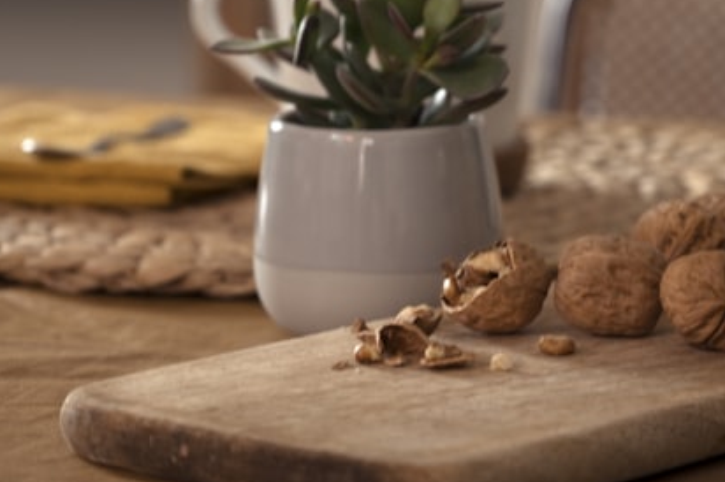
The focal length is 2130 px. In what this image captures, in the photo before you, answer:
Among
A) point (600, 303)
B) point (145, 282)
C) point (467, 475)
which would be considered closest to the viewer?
point (467, 475)

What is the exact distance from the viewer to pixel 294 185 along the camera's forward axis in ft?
2.93

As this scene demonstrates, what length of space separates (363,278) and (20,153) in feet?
1.05

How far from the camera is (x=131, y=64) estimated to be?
3375 mm

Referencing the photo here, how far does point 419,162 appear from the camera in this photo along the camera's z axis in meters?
0.89

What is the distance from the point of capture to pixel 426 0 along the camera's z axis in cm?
86

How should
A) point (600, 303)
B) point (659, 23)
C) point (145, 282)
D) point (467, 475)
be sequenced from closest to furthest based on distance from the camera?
point (467, 475)
point (600, 303)
point (145, 282)
point (659, 23)

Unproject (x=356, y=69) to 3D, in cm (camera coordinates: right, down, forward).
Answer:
(0, -7, 88)

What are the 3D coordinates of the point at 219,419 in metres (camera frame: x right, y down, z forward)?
(-0.05, 0.06, 0.74)

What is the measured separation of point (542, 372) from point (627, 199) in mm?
383

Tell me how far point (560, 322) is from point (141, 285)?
0.73 ft

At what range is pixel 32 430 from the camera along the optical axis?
81 centimetres

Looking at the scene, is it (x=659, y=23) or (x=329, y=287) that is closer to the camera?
(x=329, y=287)

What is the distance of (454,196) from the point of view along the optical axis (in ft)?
2.95

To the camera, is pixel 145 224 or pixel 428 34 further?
pixel 145 224

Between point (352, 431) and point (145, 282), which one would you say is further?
point (145, 282)

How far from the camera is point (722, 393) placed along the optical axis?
0.76 m

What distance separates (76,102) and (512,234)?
0.52m

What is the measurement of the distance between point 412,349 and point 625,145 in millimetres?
547

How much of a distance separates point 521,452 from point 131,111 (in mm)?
739

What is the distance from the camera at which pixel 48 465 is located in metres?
0.76

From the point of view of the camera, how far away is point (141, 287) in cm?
101

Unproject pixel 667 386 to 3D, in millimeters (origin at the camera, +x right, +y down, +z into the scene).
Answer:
(111, 53, 773)
